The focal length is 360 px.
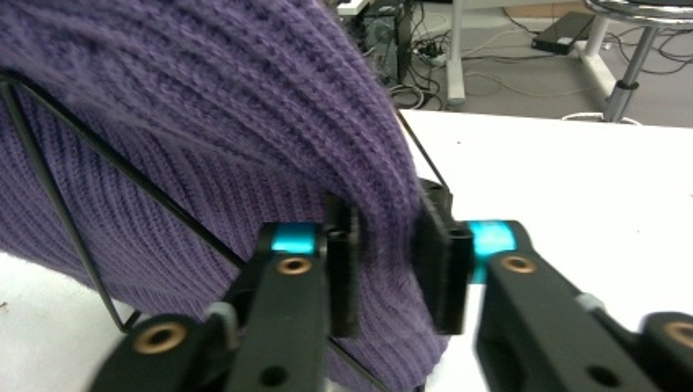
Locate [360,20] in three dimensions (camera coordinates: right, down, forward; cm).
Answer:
(6.2, -75.2, 150.6)

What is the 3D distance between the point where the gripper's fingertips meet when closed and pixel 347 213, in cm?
2.6

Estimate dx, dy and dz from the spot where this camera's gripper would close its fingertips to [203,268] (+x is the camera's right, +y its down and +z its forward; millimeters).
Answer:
(-59, 17, 12)

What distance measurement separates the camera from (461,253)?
0.259 ft

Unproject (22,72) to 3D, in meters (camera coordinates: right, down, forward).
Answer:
(-0.079, -0.030, 0.086)

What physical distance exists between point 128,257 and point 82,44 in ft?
0.267

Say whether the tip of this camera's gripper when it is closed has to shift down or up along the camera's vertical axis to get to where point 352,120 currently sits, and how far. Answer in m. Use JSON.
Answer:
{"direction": "up", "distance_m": 0.025}

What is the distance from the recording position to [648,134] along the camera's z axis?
306mm

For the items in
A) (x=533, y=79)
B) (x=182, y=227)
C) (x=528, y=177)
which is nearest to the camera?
(x=182, y=227)

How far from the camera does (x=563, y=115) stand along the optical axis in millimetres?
1382

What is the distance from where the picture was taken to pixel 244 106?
0.074 meters

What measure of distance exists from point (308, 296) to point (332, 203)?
0.106 ft

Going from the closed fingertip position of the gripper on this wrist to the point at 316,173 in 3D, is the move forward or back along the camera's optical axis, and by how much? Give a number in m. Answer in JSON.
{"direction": "back", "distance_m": 0.028}

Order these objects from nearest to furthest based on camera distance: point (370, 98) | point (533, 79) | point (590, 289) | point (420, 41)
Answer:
point (370, 98) < point (590, 289) < point (533, 79) < point (420, 41)

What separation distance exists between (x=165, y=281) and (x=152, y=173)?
0.217ft

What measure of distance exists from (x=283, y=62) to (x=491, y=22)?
2451 millimetres

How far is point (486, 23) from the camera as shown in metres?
2.100

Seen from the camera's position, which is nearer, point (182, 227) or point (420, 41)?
point (182, 227)

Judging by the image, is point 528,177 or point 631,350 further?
point 528,177

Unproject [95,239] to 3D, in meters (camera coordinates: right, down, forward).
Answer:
(-0.094, 0.016, 0.132)

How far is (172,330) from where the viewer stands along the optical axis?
2.23 inches

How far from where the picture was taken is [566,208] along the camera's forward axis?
0.840ft

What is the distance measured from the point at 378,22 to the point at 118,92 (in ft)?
5.217

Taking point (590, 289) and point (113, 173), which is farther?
point (590, 289)

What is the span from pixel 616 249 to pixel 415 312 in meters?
0.182

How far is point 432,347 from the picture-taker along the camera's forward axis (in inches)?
6.01

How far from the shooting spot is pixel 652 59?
1.570m
